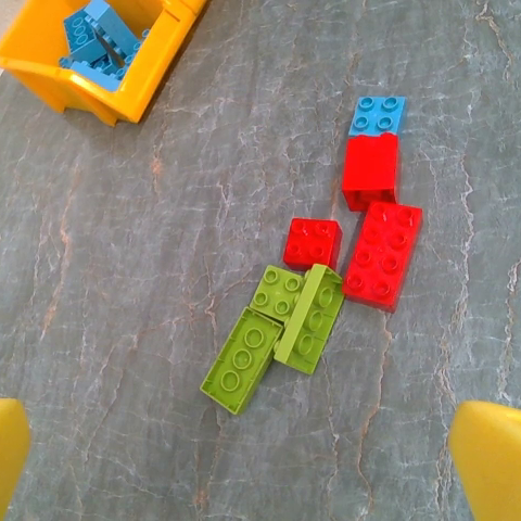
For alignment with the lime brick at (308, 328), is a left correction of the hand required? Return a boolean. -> false
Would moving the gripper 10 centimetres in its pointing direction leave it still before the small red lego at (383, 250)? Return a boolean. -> true
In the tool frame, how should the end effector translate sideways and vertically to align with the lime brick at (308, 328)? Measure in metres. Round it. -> right: 0.04 metres; down: 0.08 metres
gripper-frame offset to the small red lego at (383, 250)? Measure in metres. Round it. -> right: 0.09 metres; down: 0.03 metres; forward: 0.17 metres
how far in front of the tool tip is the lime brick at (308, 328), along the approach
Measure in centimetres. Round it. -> 15 centimetres
